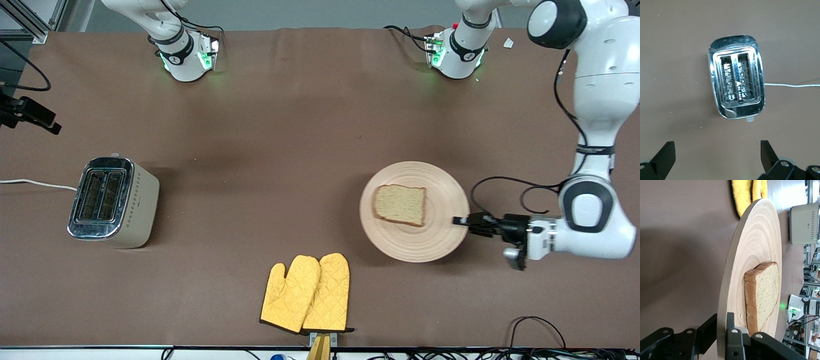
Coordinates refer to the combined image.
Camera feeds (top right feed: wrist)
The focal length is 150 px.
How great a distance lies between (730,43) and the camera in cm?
41.6

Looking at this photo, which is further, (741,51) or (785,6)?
(785,6)

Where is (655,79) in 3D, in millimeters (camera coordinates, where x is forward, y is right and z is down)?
(602, -313, -45)

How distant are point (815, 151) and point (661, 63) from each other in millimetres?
781

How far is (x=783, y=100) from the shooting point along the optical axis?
2.060 feet

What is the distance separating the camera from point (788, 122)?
0.64m

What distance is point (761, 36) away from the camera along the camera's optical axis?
59.5cm

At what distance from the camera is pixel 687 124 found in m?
0.63

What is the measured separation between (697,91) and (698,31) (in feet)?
0.81

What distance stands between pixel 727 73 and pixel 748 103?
0.16 metres

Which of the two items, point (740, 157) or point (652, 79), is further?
point (740, 157)

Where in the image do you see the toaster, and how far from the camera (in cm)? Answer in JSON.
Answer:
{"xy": [737, 86], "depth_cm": 43.5}

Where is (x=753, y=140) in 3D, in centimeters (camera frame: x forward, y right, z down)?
(64.6, 10.3, 22.5)

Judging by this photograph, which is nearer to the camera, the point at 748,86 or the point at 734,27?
the point at 748,86

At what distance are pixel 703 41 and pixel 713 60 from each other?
0.693 ft

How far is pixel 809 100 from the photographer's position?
0.63 m

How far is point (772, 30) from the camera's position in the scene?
1.949ft

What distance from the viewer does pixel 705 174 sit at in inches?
25.98
